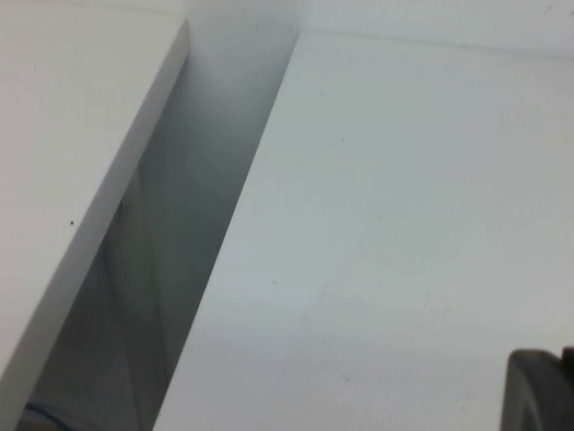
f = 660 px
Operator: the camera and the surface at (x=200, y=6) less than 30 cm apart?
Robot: no
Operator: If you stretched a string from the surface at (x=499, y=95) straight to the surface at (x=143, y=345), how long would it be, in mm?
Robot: about 476 mm
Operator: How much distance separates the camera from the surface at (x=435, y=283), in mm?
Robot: about 336 mm
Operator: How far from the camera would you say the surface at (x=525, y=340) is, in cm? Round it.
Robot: about 31 cm
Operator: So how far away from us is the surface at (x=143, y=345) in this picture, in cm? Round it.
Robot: about 75 cm
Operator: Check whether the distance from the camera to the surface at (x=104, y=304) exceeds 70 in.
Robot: no
